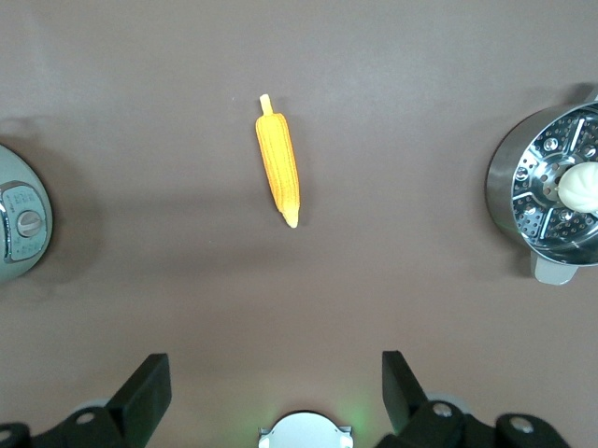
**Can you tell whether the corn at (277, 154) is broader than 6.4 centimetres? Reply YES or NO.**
NO

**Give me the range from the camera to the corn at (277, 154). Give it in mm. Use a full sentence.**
The corn at (277, 154) sits 542 millimetres from the camera.

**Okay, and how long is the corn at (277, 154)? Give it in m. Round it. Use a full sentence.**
Physically, the corn at (277, 154) is about 0.21 metres in length.

